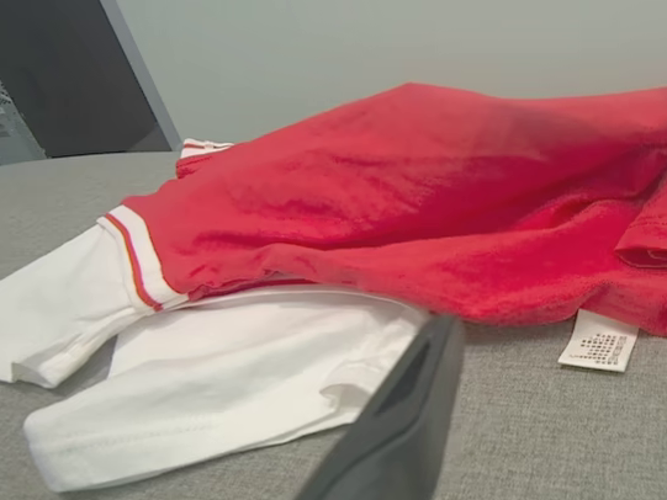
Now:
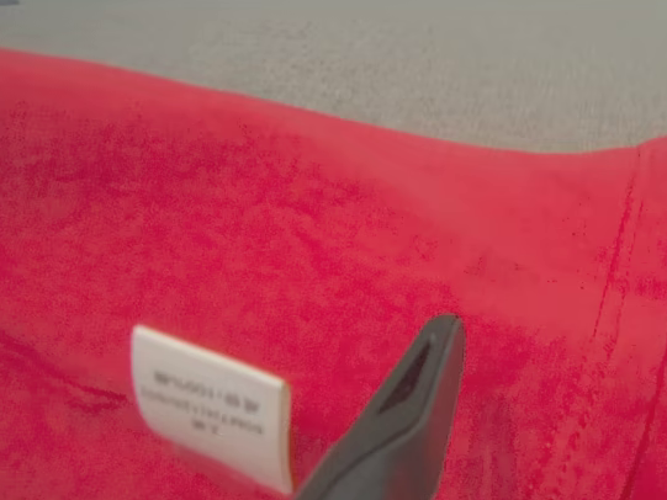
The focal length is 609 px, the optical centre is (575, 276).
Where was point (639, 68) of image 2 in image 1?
out of view
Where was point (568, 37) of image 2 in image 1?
hidden
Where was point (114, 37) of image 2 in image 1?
hidden
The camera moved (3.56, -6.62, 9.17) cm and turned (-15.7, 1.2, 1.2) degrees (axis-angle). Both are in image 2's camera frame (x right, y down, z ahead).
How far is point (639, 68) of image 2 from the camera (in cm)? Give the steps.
In image 1: out of view, so can't triangulate
Depth by eye ~ 23.3 cm
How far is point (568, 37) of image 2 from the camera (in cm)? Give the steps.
In image 1: hidden, so can't triangulate
Depth by eye ~ 25.3 cm
